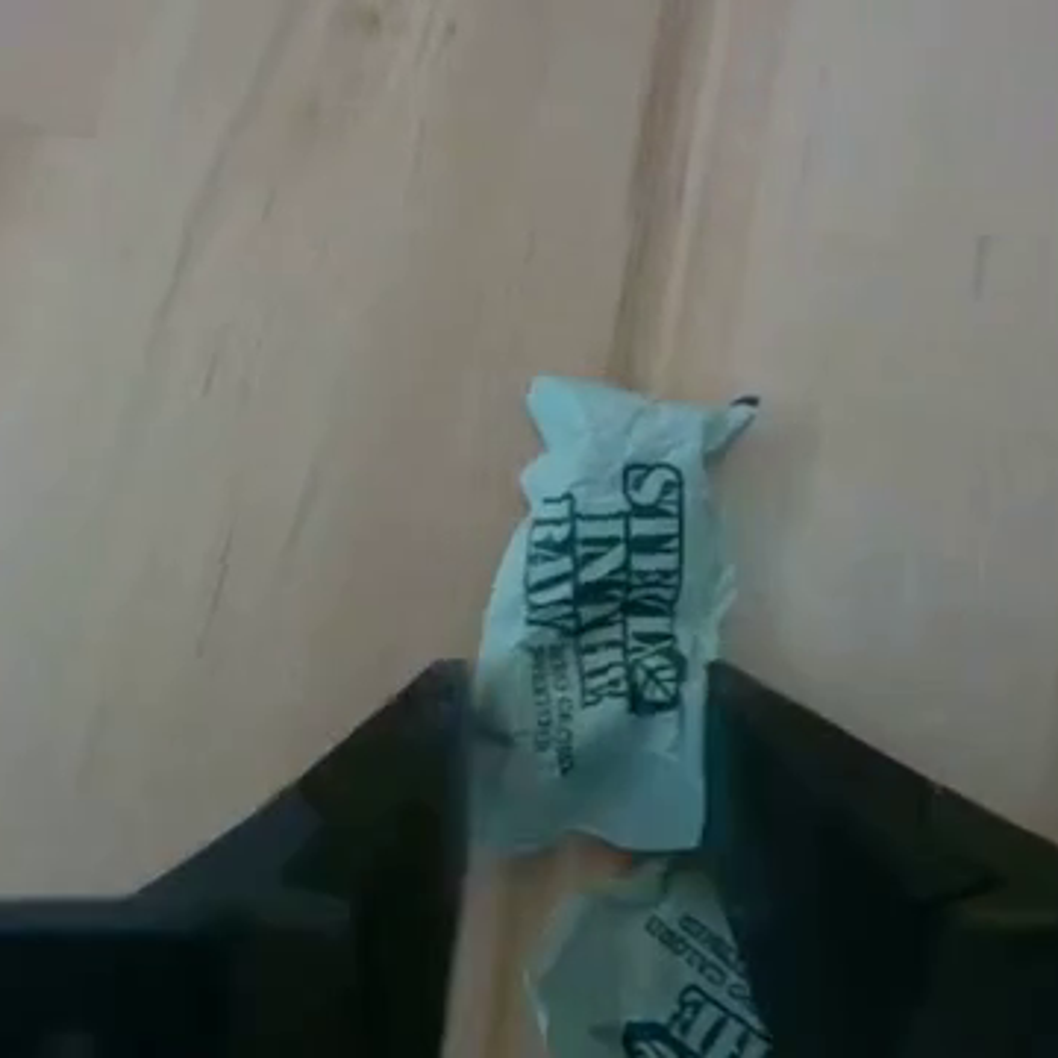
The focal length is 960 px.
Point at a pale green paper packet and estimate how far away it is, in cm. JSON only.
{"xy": [612, 592], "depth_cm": 9.7}
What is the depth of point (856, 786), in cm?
7.4
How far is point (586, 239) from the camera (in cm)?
11.4
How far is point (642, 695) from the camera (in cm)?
9.6
